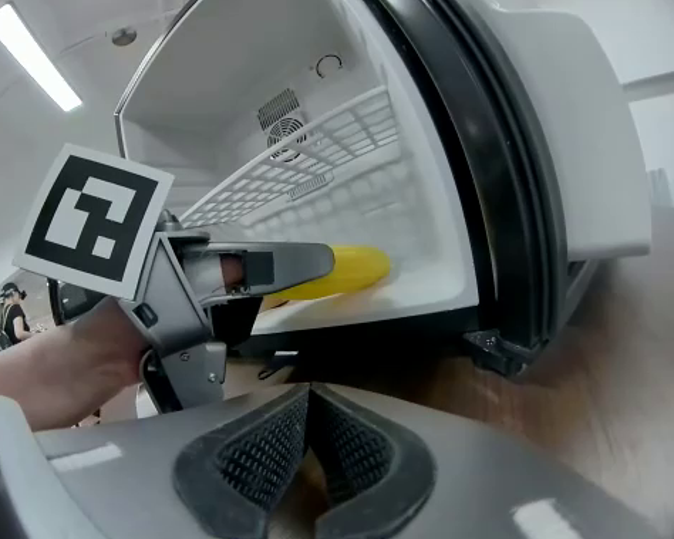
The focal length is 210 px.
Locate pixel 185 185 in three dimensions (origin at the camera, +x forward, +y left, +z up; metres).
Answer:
(0.331, 0.281, 0.161)

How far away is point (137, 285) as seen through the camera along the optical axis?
6.8 centimetres

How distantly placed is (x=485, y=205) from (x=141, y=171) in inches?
6.74

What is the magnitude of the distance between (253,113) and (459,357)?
0.52 meters

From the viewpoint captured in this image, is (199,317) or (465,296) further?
(465,296)

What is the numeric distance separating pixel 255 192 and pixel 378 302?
0.816ft

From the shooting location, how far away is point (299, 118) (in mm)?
341

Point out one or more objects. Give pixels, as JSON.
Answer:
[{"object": "wire shelf", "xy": [312, 162]}, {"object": "corn", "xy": [339, 268]}]

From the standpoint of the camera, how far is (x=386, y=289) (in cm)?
20.2

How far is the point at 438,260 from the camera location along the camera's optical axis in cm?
21.0

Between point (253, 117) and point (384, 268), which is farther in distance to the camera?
point (253, 117)

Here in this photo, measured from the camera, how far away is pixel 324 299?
235 mm

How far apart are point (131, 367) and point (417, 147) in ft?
0.79

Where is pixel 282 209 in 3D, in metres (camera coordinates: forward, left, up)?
(0.410, 0.108, 0.120)

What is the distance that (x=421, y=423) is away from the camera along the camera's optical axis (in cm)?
6.9

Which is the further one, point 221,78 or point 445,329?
point 221,78

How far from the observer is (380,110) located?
0.18 meters

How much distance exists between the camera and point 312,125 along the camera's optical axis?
0.584 feet
